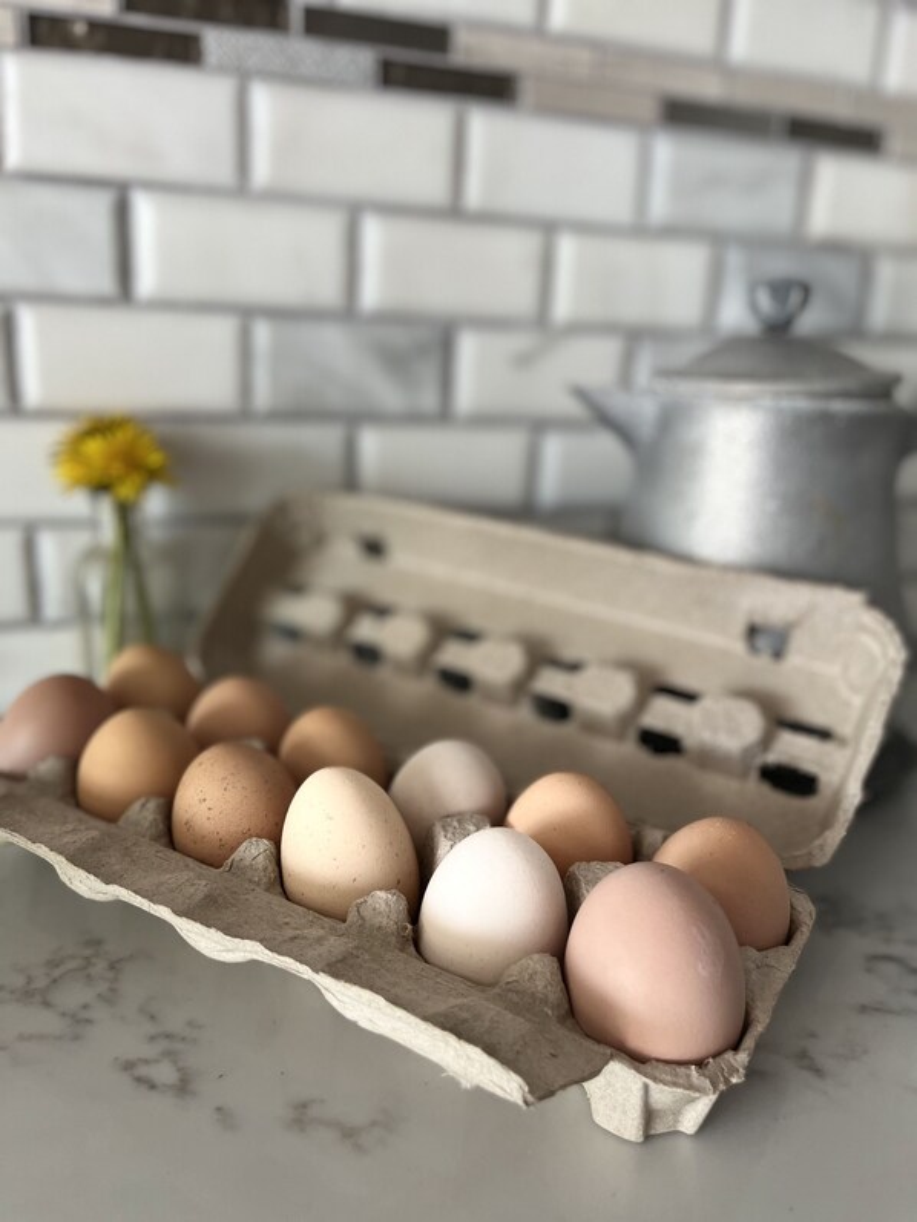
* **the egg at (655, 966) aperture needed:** 4.9 cm.
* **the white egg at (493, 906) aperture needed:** 4.3 cm.
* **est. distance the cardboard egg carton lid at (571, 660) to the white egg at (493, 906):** 16.3 cm.
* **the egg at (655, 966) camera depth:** 45.2 cm.
